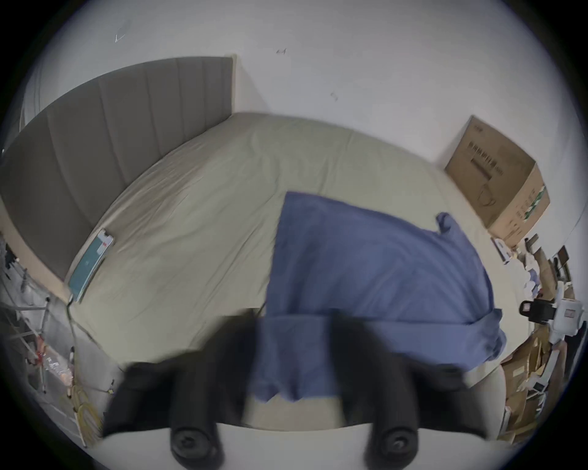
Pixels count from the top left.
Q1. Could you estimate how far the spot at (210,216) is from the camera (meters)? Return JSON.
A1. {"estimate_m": 0.309}

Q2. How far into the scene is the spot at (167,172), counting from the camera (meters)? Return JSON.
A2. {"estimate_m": 0.388}

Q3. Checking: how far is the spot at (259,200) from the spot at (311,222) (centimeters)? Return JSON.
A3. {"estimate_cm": 11.9}

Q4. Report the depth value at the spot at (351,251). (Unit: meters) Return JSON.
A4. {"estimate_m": 0.295}

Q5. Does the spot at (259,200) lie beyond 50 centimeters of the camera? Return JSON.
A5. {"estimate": false}

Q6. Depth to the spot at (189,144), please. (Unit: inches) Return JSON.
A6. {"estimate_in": 20.4}

